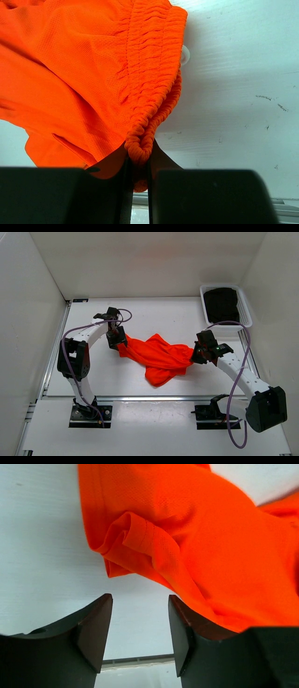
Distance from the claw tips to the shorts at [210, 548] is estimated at 4 inches.
